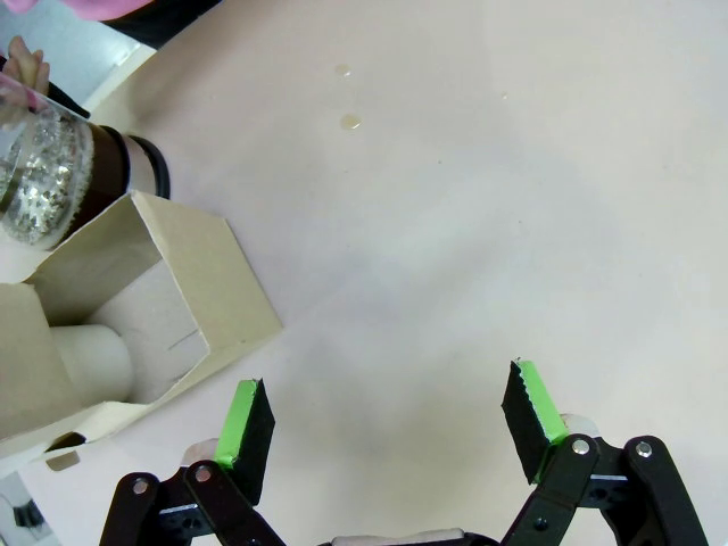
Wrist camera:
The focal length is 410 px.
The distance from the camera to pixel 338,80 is 25.2 cm.
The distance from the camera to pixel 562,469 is 8.0 cm.
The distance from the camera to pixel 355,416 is 23.8 cm.
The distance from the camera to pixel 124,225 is 19.3 cm.
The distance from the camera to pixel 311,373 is 24.3 cm.
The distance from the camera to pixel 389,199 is 24.3 cm.
